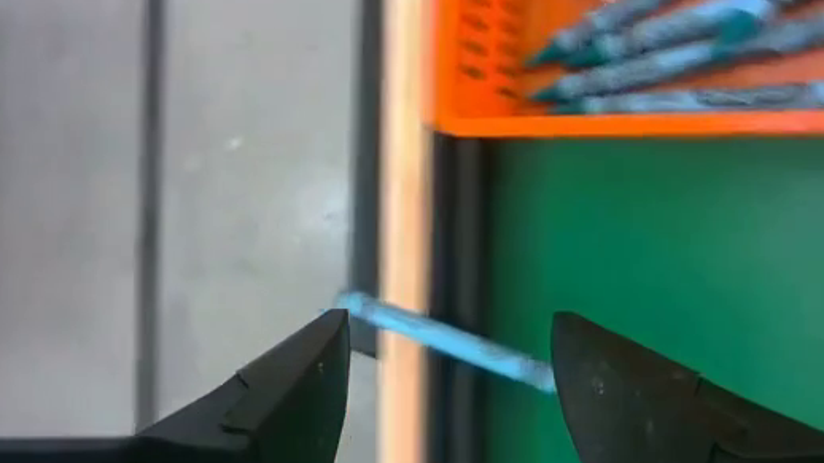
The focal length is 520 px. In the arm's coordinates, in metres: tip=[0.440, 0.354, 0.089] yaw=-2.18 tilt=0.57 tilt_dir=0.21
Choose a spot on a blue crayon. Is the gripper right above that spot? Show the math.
Blue crayon: at (487, 355)
Where the gripper would land: (532, 302)
Gap right in the image ≈ -0.009 m
Gap up in the image ≈ -0.016 m
Image right, in the arm's axes = (cos(yaw), sin(yaw)) = (cos(-2.18), sin(-2.18)) = (-0.572, -0.820)
Image up, in the arm's axes = (-sin(yaw), cos(yaw)) = (0.820, -0.572)
Move = gap right · image right + gap up · image up = -0.009 · (-0.572, -0.820) + (-0.016) · (0.820, -0.572) = (-0.008, 0.017) m
Goal = tip + move = (0.440, 0.354) + (-0.008, 0.017) = (0.432, 0.371) m
Distance to move = √((-0.008)² + 0.017²) = 0.019 m
Lined up (within 0.02 m)? 0.019 < 0.02, so yes
